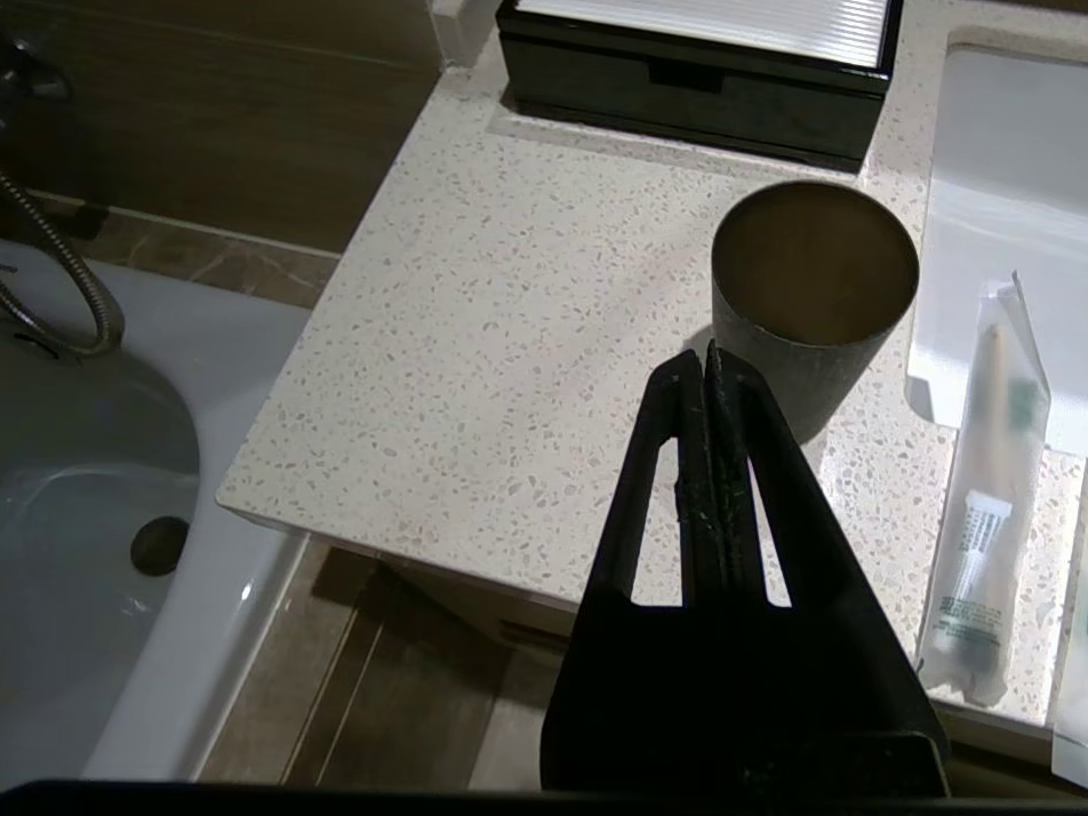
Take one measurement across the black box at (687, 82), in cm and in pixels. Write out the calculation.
Real span ≈ 22.0 cm
Edges: (510, 82), (888, 82)
Span in pixels = 888 - 510 = 378 px
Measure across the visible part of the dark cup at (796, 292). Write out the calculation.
Real span ≈ 7.6 cm
Edges: (715, 235), (877, 350)
Span in pixels = √((877 - 715)² + (350 - 235)²) = 199 px
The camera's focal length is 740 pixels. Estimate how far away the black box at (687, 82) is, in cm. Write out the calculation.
Depth = focal length × real span / span in pixels = 740 × 22.0 / 378 = 43.1 cm
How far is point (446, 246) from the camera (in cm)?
43.1
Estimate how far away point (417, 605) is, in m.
0.775
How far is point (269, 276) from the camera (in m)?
0.760
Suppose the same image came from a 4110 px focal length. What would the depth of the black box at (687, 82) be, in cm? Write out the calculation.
Depth = focal length × real span / span in pixels = 4110 × 22.0 / 378 = 239.2 cm
